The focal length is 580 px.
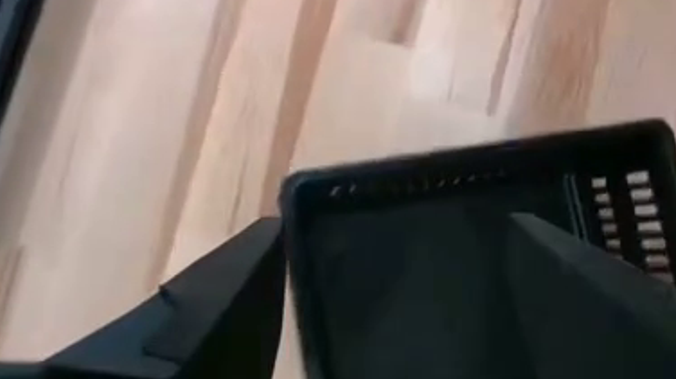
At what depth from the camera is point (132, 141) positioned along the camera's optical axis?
0.28 m

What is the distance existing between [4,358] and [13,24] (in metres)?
0.15

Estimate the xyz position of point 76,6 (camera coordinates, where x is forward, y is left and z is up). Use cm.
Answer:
(27.7, 12.7, 8.9)

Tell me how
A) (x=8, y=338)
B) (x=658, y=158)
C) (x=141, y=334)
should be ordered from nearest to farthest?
1. (x=141, y=334)
2. (x=658, y=158)
3. (x=8, y=338)

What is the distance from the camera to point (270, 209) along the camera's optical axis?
275 mm

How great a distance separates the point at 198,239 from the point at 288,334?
0.197ft

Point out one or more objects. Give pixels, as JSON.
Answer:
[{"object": "basket", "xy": [473, 266]}]

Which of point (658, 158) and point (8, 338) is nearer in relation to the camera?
point (658, 158)

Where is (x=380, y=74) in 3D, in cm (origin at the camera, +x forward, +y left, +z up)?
(27.6, -2.0, 5.5)

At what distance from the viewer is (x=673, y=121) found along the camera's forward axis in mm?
275

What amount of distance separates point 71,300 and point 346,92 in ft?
0.52

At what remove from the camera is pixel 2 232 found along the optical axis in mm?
274

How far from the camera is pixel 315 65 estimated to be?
0.906ft

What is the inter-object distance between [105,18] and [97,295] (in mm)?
131

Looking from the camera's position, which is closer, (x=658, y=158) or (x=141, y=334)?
(x=141, y=334)

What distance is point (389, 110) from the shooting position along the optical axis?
0.903 ft

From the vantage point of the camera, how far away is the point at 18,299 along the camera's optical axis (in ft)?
0.90

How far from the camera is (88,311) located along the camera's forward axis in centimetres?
27.3
